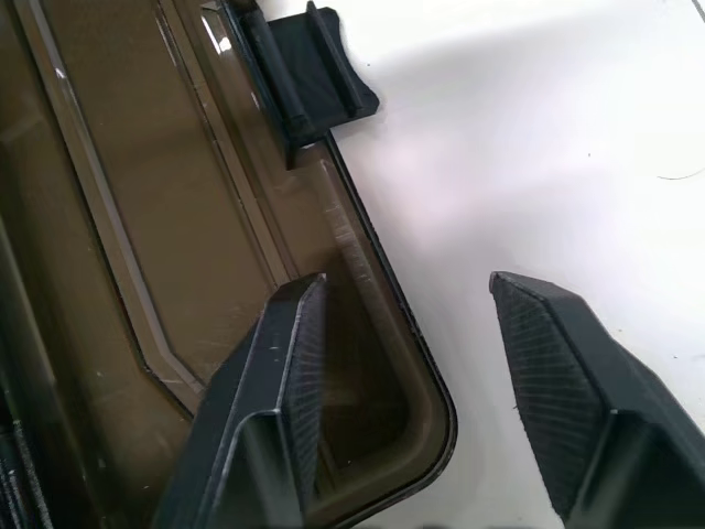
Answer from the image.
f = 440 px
### What is the Euclidean distance between the spot at (487,281) and the spot at (438,104) in cm? Tell me briefly.
Estimated: 6 cm.

### Could you check which is nearer to the camera, the spot at (438,83) or the spot at (328,265)? Tell me briefly.
Should be the spot at (328,265).

### Figure out whether the spot at (438,104) or the spot at (145,196) is nearer the camera. Answer in a sentence.
The nearer one is the spot at (145,196).

### As seen in the photo, which lies farther from the camera: the spot at (487,281) or the spot at (54,403)? Answer in a sentence.
That would be the spot at (487,281).

### how about the spot at (74,395), is it farther than 20 cm from the camera
Reply YES or NO.
NO

### How long would a straight line from the spot at (145,196) to the spot at (438,83) be in cm? Tell me briefly.
~9 cm

